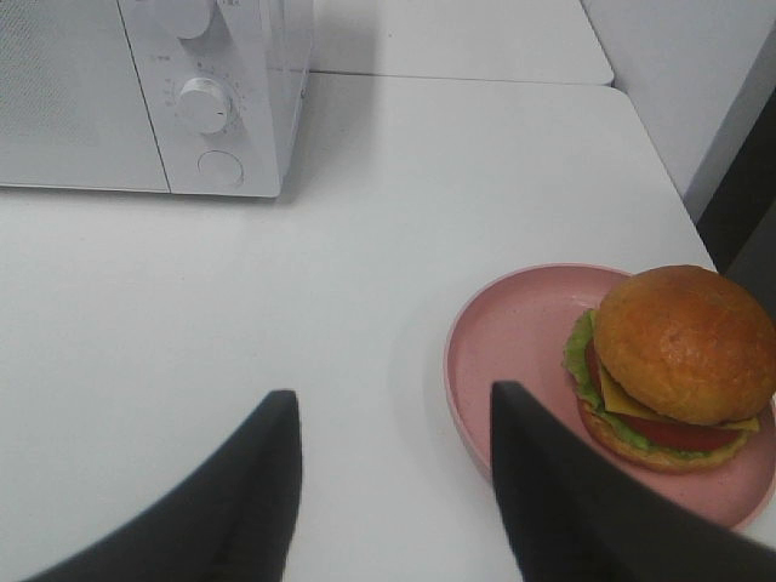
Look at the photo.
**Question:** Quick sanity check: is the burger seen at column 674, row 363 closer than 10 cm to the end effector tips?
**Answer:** No.

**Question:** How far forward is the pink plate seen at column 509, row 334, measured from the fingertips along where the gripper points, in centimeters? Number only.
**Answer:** 28.5

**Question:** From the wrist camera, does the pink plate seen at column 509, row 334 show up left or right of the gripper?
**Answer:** right

